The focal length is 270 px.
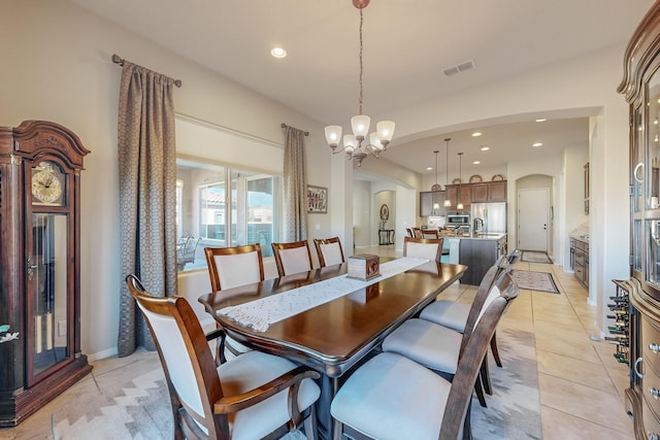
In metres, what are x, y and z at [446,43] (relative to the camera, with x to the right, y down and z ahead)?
(1.15, -1.74, 2.63)

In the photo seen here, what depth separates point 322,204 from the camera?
475 centimetres

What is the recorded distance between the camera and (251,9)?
224 cm

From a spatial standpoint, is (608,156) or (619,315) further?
(608,156)

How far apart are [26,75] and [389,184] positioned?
10.1 meters

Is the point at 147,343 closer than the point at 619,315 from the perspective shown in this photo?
No

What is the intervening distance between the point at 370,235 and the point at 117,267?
9.82m

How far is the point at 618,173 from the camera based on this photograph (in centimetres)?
267

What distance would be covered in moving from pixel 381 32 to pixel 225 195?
8.68 ft

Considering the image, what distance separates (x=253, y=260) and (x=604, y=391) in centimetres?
282

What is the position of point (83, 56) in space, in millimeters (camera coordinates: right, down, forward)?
(-2079, -1380, 2238)

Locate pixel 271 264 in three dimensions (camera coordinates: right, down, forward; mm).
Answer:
(-826, 629, 3770)

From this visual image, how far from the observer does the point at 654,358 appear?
1196 millimetres

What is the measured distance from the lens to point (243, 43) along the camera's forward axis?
2664mm

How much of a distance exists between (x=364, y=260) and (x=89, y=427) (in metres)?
2.01

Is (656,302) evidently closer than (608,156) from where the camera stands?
Yes

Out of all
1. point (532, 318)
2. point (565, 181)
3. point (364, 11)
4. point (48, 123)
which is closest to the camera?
point (48, 123)

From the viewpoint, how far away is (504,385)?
1989mm

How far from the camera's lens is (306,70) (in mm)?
3133

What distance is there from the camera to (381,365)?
1.35 meters

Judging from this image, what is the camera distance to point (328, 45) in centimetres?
268

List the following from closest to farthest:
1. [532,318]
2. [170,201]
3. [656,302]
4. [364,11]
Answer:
[656,302] < [364,11] < [170,201] < [532,318]

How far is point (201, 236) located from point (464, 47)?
379 cm
